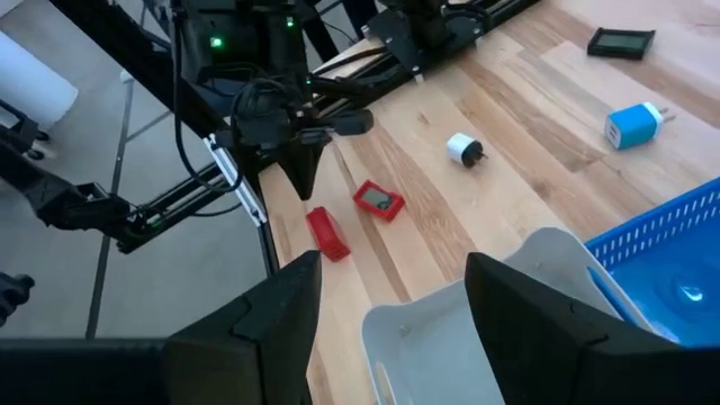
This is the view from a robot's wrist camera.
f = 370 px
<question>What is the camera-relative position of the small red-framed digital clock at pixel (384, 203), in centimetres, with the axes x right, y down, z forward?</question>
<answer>(3.0, -0.3, 46.8)</answer>
